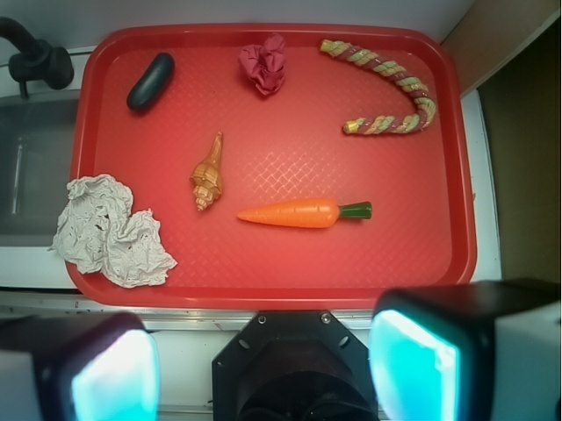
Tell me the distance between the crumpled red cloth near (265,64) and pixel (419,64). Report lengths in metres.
0.181
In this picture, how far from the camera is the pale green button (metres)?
Pale green button not visible.
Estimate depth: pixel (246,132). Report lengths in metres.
0.304
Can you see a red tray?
Yep.
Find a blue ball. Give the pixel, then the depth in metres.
Not in view.
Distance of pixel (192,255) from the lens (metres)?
0.289
